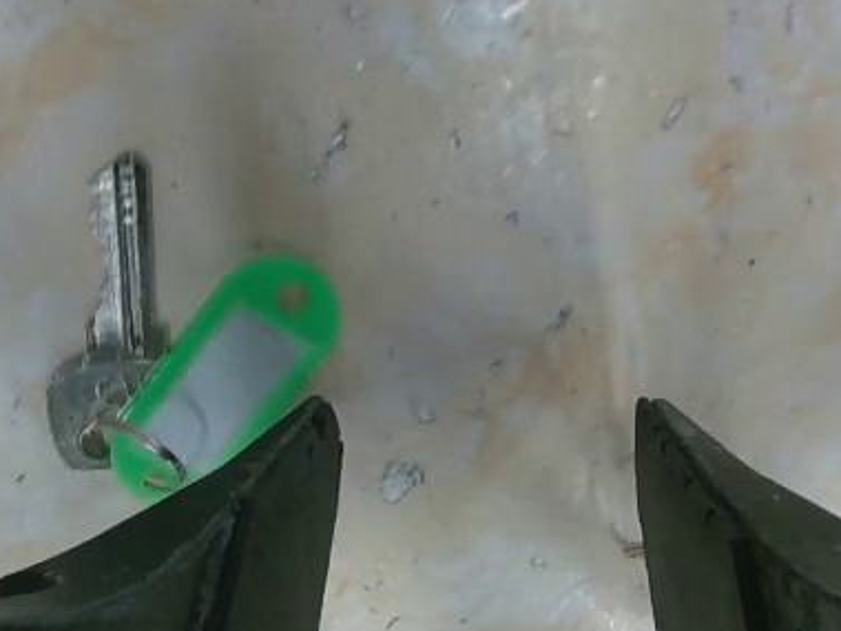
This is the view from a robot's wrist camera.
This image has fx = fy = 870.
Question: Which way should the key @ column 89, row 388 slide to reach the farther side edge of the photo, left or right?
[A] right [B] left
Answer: [A]

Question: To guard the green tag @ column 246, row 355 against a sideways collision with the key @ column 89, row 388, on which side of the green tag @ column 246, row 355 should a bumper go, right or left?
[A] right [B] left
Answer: [B]

